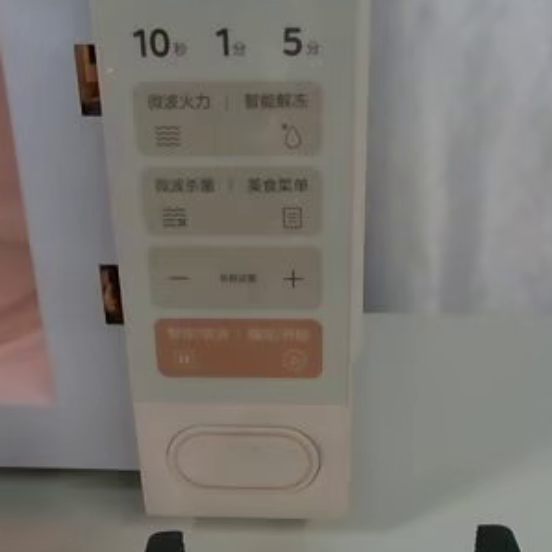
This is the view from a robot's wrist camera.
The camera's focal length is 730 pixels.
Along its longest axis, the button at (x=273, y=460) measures 5.7 cm.
